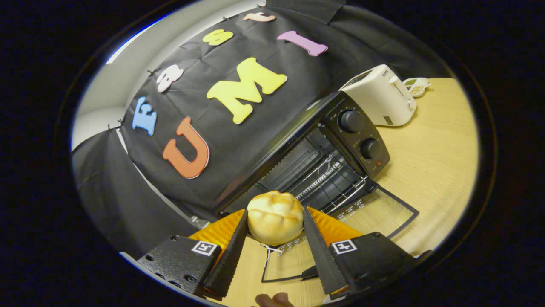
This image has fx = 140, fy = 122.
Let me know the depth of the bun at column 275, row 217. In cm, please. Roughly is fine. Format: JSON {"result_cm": 12}
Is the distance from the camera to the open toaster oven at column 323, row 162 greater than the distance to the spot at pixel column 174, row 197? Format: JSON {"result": false}
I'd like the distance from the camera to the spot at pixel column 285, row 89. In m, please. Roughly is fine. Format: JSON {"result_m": 0.55}
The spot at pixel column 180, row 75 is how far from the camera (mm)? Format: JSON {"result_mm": 585}
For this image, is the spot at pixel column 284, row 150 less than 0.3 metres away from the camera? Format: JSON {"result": true}
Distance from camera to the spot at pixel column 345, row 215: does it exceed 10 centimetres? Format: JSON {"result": true}
